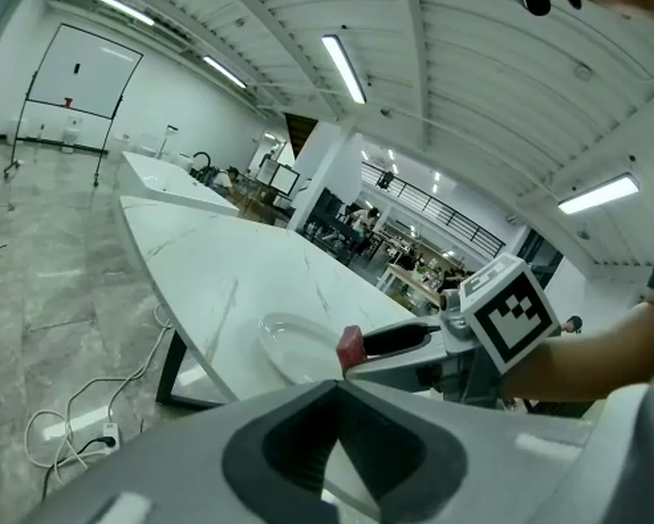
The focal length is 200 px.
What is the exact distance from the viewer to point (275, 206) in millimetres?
4632

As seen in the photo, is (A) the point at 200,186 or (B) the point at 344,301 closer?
(B) the point at 344,301

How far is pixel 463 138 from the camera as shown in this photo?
82.27 inches

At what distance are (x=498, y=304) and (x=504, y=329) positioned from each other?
21 millimetres

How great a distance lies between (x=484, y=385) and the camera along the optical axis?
12.5 centimetres

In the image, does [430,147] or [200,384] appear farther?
[430,147]

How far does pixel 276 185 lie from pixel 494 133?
338.9 centimetres

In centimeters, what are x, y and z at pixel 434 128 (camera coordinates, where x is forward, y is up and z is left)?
(265.4, 216.0, -165.9)

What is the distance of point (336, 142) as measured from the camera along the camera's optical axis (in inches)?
148.11

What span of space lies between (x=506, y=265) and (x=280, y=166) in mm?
3799

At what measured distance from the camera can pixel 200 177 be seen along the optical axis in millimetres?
1874

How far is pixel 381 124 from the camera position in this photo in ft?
11.00

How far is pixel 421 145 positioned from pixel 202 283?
3.77m

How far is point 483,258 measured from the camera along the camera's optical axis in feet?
15.24

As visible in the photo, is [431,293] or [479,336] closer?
[479,336]

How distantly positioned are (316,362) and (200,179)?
2.33 metres

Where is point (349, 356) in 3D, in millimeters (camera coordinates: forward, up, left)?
(182, -92, -22)

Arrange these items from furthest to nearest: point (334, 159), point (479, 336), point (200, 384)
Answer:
point (334, 159)
point (200, 384)
point (479, 336)

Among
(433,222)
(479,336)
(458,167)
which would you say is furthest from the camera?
(433,222)

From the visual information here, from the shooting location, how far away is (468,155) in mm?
2706

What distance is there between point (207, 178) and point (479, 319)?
241.0 centimetres

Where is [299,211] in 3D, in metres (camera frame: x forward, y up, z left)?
(4.098, 1.046, 0.575)

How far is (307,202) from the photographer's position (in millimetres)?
4024
